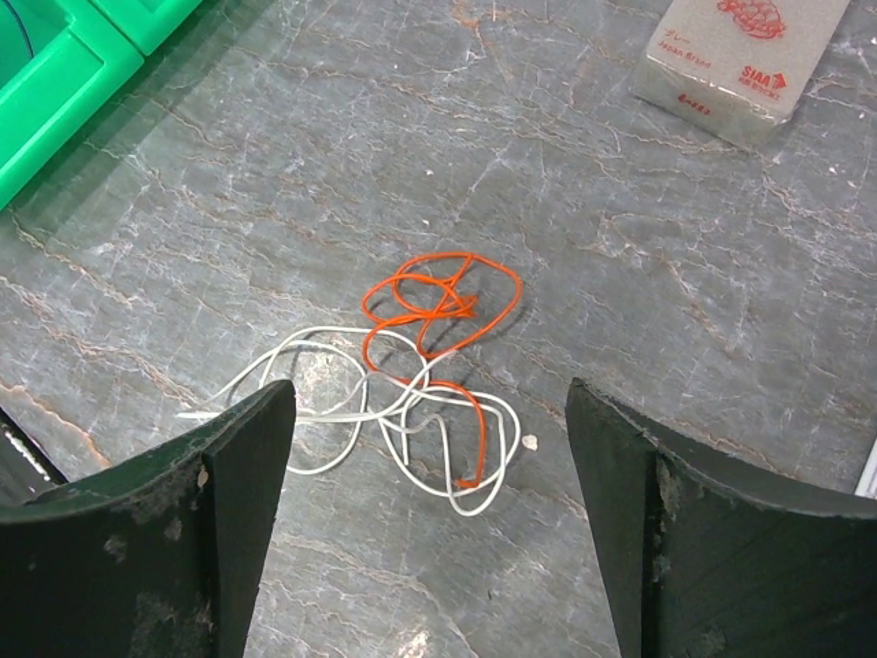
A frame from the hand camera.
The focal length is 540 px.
the green tray at x=52, y=89 distance (gripper tips): 22.7 centimetres
the sponge box at x=729, y=65 side relative to gripper (left/right): Right
remaining stroke from the jaw tips to the sponge box at x=729, y=65: 15.6 centimetres
